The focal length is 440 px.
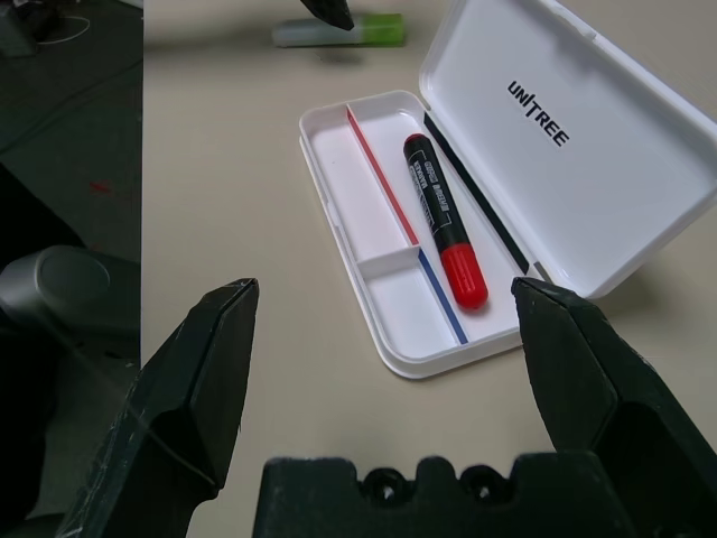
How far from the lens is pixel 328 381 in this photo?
0.668 ft

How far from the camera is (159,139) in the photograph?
12.34 inches

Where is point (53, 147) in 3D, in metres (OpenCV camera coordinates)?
(-1.022, -0.417, 1.490)

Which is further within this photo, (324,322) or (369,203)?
(369,203)

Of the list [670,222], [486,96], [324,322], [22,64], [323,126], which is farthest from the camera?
[22,64]

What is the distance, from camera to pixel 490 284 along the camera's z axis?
0.736 ft

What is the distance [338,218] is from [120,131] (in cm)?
156.6

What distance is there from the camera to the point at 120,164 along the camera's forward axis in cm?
141.8

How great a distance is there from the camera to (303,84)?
34.4cm

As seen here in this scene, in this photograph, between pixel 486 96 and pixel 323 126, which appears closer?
pixel 486 96

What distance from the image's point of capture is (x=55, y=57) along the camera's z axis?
72.67 inches

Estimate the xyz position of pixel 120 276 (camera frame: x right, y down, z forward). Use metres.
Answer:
(-0.226, 0.007, 0.427)

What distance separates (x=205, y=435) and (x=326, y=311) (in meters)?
0.147

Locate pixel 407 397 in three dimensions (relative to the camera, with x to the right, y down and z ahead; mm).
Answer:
(25, 58, 198)

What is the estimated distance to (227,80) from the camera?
1.156 feet

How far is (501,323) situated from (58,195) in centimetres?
152.4

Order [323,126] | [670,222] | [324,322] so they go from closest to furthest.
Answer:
1. [670,222]
2. [324,322]
3. [323,126]

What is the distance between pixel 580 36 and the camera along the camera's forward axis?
0.662ft

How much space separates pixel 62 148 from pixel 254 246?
5.228 feet

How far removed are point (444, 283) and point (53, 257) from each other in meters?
0.357

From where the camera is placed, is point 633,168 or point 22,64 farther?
point 22,64

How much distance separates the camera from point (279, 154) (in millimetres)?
298

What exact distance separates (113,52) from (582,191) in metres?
2.177
